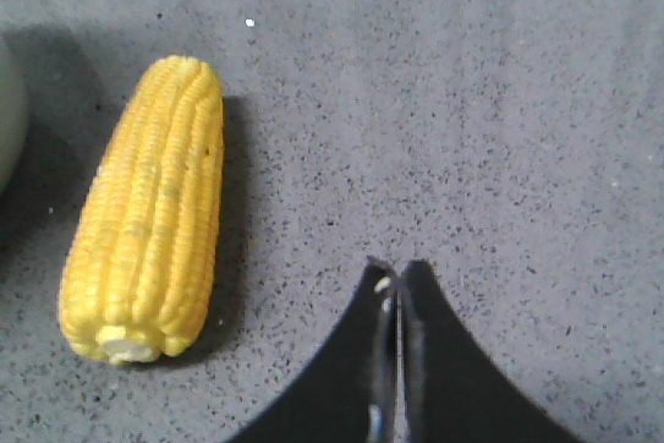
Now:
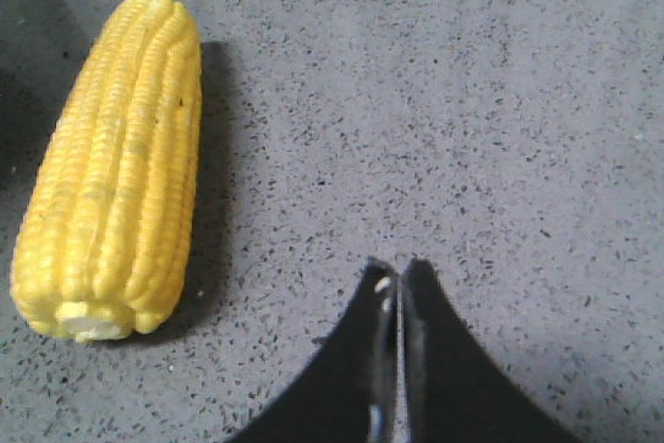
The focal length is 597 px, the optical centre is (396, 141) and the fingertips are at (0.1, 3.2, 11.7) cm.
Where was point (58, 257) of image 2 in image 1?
[102, 286]
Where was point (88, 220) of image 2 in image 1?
[129, 254]
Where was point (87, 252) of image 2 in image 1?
[128, 282]
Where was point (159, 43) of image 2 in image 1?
[188, 99]
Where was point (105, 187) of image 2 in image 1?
[143, 225]
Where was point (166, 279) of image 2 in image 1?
[194, 307]
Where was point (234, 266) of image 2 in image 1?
[251, 297]
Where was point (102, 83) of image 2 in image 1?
[139, 135]
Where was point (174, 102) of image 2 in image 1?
[201, 151]
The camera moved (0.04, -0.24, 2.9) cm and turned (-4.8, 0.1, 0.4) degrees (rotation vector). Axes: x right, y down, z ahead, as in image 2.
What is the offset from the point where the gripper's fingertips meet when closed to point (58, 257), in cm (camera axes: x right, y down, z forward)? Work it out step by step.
Same point in image 1: (102, 286)
Lens distortion: small
Without the rotation = (102, 286) rotated by (4.8, -0.1, -0.4) degrees = (106, 236)
Parallax in x = 106 - 58 = 48 px
Pixels from centre = 106 - 396 = -290 px
Depth = (focal length · move right - pixels from centre · move ahead) / parallax = (597 · 0.04 - (-290) · 2.9) / 48 = (23.88 - (-841)) / 48 = 864.88 / 48 = 18.0 cm
Right of the camera = (x - centre x) · depth / focal length = (58 - 396) · 18.0 / 597 = -10.2 cm
Down from the camera = (y - centre y) · depth / focal length = (257 - 141) · 18.0 / 597 = 3.5 cm
From the fingertips = (right, down, depth) - fingertips = (-10.2, 3.5, 18.0) - (0.1, 3.2, 11.7) = (-10.3, 0.3, 6.3) cm
Is that point where the fingertips would close? no
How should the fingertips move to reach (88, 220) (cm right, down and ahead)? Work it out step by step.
Same point in image 1: (129, 254)
Lens distortion: small
Without the rotation = (129, 254) rotated by (4.8, -0.1, -0.4) degrees = (132, 205)
Parallax in x = 132 - 88 = 44 px
Pixels from centre = 132 - 396 = -264 px
Depth = (focal length · move right - pixels from centre · move ahead) / parallax = (597 · 0.04 - (-264) · 2.9) / 44 = (23.88 - (-765.6)) / 44 = 789.48 / 44 = 17.9 cm
Right of the camera = (x - centre x) · depth / focal length = (88 - 396) · 17.9 / 597 = -9.2 cm
Down from the camera = (y - centre y) · depth / focal length = (220 - 141) · 17.9 / 597 = 2.4 cm
From the fingertips = (right, down, depth) - fingertips = (-9.2, 2.4, 17.9) - (0.1, 3.2, 11.7) = (-9.3, -0.8, 6.2) cm
Is that point where the fingertips would close? no
